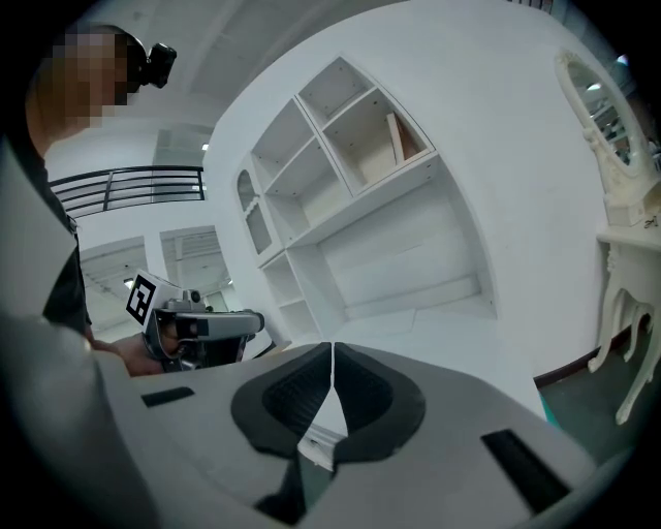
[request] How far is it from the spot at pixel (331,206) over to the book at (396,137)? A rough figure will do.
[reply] 47cm
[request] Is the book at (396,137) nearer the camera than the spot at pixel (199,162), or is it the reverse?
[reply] the book at (396,137)
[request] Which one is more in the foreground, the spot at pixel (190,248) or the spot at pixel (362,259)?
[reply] the spot at pixel (362,259)
